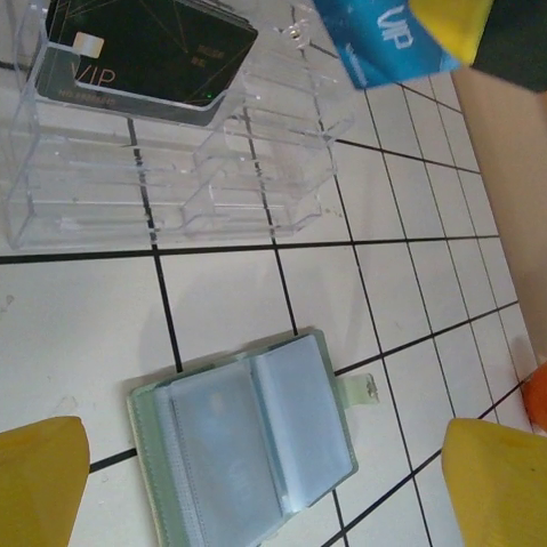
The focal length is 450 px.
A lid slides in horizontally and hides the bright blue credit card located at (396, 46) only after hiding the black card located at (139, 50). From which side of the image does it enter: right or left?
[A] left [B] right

A

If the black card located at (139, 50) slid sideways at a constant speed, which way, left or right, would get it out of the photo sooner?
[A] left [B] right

A

